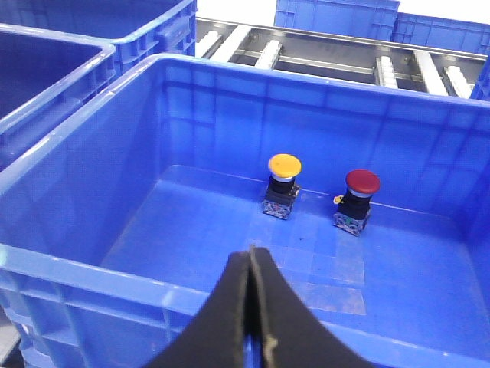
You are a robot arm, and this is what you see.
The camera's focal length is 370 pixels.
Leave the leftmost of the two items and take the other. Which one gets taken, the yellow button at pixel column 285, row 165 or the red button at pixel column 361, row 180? the red button
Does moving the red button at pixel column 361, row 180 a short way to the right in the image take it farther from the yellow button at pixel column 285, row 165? yes
